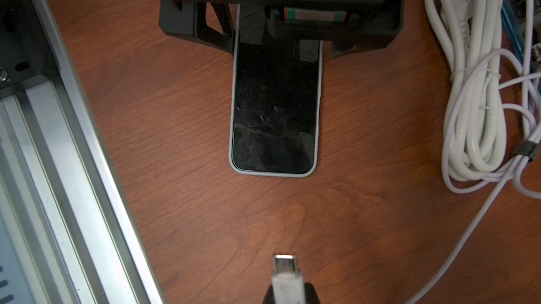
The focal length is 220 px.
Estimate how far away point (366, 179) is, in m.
0.202
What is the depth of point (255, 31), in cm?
19.4
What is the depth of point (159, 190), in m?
0.189
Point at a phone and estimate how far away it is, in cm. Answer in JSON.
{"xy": [277, 65], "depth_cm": 19.5}
